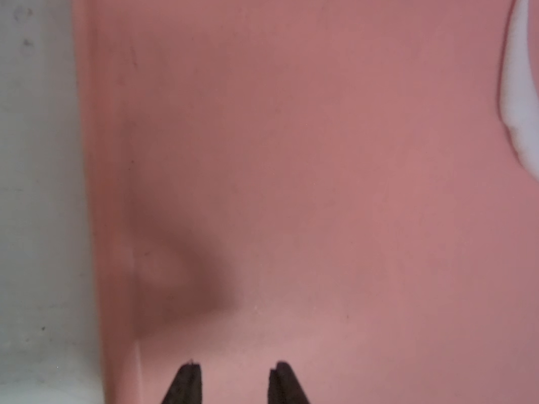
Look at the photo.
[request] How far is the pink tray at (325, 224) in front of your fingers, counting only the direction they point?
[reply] About 1.6 inches along the axis.
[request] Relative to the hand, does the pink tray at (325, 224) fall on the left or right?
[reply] For the pink tray at (325, 224), it's right.
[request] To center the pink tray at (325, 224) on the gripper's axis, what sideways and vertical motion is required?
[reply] Move the gripper 1.2 inches to the right and 0.9 inches up.
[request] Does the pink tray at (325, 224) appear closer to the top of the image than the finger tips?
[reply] Yes.
